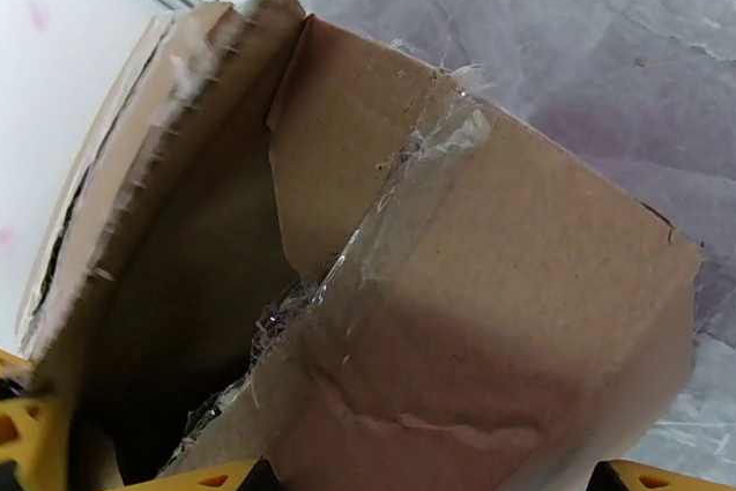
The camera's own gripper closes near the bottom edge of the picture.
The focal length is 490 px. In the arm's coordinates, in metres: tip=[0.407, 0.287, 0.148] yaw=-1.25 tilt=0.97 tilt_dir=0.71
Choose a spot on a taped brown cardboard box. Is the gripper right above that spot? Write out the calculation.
Taped brown cardboard box: at (490, 340)
Spot straight below the gripper: (441, 486)
Offset right in the picture ≈ 0.019 m
Offset up in the picture ≈ 0.025 m
Picture right, in the arm's axes = (cos(yaw), sin(yaw)) = (cos(-1.25), sin(-1.25)) = (0.315, -0.949)
Picture up, in the arm's axes = (-sin(yaw), cos(yaw)) = (0.949, 0.315)
Move = offset right × picture right + offset up × picture up = 0.019 × (0.315, -0.949) + 0.025 × (0.949, 0.315) = (0.030, -0.010) m
Goal = tip + move = (0.407, 0.287) + (0.030, -0.010) = (0.437, 0.277) m
Length of the move = √(0.030² + (-0.010)²) = 0.032 m
Lined up (within 0.02 m)? 0.032 ≥ 0.02, so no
